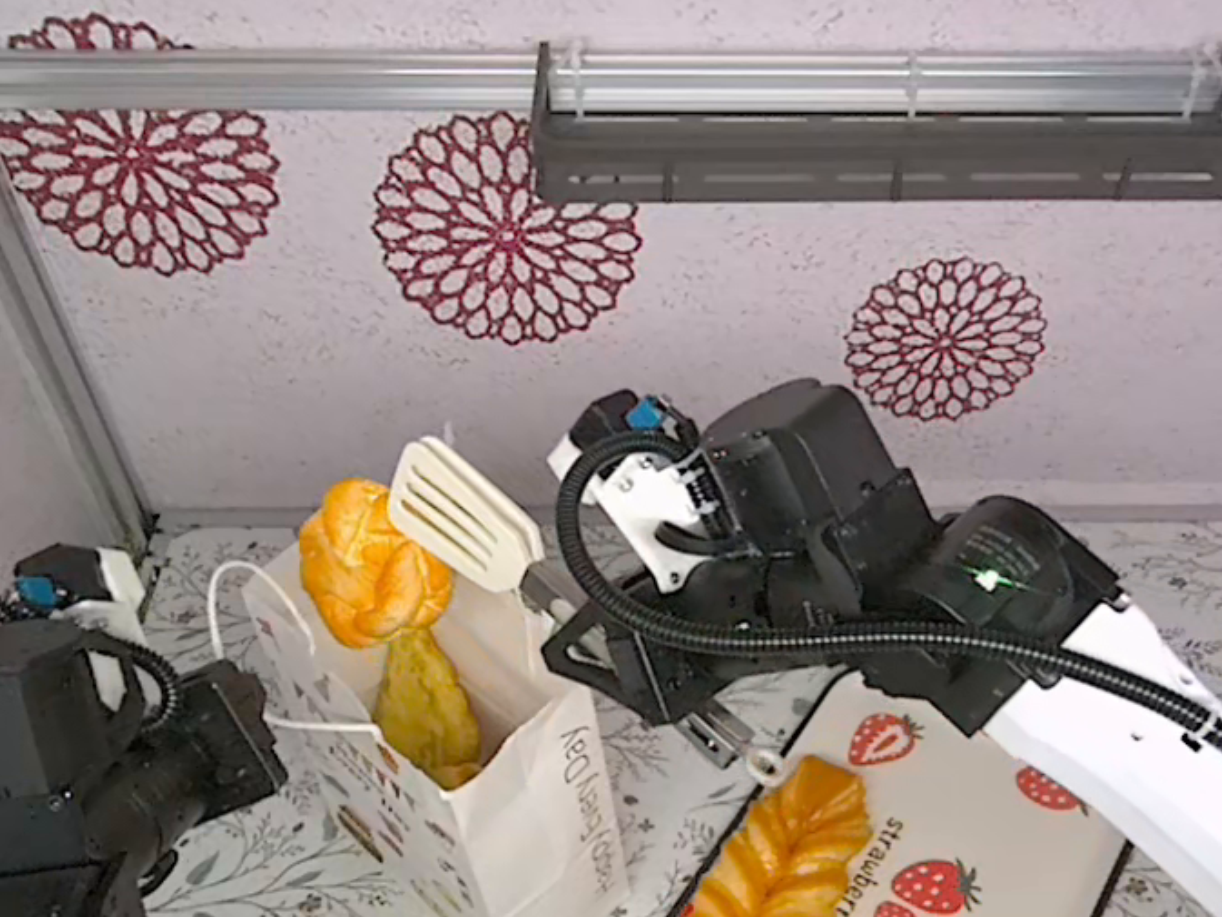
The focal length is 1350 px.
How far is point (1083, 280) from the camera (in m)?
1.104
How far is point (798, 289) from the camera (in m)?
1.108
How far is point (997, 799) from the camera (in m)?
1.048
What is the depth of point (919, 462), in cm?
125.7
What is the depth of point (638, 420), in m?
0.616
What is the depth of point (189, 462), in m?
1.233
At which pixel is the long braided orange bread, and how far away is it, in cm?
(759, 916), 95.5 cm
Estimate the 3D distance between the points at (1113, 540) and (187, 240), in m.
0.827
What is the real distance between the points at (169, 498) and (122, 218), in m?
0.298
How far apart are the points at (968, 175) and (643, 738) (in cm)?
48.6
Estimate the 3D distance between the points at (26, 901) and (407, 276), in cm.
71.5
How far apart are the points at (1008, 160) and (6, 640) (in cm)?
67.6
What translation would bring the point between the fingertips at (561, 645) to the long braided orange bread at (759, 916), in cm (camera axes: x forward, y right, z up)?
24.7, 11.2, -19.1
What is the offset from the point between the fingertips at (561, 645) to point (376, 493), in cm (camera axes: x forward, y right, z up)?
1.5, -10.1, 8.2
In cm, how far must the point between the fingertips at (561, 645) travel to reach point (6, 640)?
26.4
